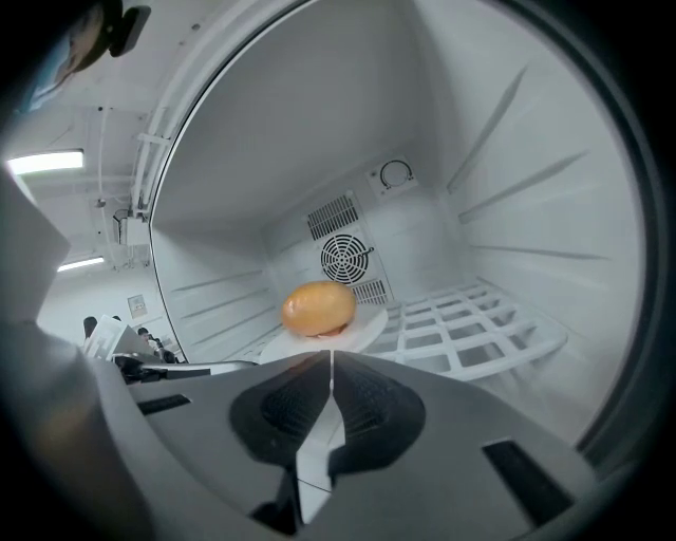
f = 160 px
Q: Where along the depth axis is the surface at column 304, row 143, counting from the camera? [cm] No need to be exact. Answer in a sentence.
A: The surface at column 304, row 143 is at a depth of 15 centimeters.
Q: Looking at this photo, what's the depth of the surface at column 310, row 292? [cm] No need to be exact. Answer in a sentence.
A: The camera sees the surface at column 310, row 292 at a depth of 17 centimeters.
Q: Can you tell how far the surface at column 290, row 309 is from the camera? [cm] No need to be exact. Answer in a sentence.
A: The surface at column 290, row 309 is at a depth of 17 centimeters.
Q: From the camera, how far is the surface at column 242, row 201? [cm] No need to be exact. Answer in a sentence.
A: In camera coordinates, the surface at column 242, row 201 has a depth of 21 centimeters.
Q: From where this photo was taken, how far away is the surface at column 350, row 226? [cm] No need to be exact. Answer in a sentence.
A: From the lens, the surface at column 350, row 226 is about 25 centimeters away.
